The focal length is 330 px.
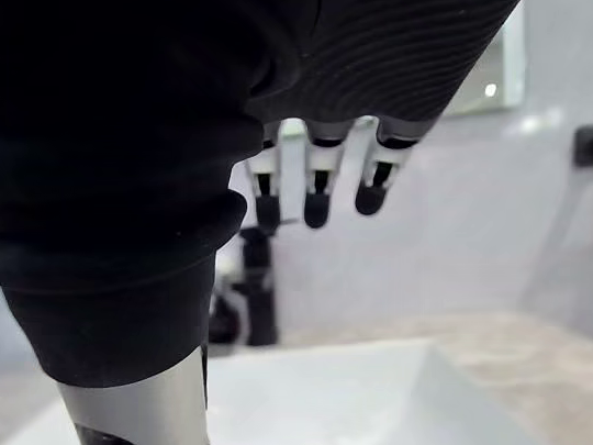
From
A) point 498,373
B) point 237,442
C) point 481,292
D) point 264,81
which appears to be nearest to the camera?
point 264,81

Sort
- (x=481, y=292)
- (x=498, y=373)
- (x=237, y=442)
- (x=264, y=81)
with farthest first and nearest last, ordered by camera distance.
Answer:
1. (x=481, y=292)
2. (x=237, y=442)
3. (x=498, y=373)
4. (x=264, y=81)

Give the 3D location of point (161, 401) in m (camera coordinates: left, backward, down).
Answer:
(0.029, -0.069, 0.039)

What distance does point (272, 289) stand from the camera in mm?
447

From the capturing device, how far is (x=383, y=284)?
19.43 inches

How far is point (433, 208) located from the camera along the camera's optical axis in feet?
1.624

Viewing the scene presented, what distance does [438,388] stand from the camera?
308mm

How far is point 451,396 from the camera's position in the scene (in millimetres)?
282

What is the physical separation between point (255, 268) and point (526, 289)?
406 mm

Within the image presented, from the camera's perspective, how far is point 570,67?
50.4cm

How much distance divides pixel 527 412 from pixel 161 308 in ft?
0.983

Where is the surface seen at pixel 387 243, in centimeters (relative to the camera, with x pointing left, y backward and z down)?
(-13.7, -49.5, 3.1)

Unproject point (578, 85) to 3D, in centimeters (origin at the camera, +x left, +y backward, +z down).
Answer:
(-41.7, -50.2, -20.2)

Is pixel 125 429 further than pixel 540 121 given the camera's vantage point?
No

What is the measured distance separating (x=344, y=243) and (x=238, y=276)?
163mm

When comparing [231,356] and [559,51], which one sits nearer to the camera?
[231,356]

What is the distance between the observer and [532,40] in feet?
1.660

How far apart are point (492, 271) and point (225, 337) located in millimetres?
405

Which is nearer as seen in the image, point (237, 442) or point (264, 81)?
point (264, 81)

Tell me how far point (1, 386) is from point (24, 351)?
11.3 cm

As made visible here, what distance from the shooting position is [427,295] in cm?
49.2

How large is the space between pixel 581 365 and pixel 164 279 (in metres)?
0.397

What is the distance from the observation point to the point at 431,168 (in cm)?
49.6
